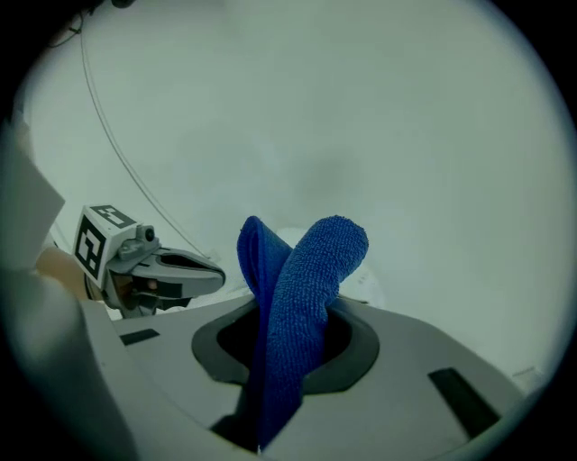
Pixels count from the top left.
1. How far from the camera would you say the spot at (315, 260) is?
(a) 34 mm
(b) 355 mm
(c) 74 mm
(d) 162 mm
c
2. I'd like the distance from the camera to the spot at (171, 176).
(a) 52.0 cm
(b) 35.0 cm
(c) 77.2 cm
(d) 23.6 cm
a
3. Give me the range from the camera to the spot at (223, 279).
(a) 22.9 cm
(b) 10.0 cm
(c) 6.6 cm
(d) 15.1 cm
d
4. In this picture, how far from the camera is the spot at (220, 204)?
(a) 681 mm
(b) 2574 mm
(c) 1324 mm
a
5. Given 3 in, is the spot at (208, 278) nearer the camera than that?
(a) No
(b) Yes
a
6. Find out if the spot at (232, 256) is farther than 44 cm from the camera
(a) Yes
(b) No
a
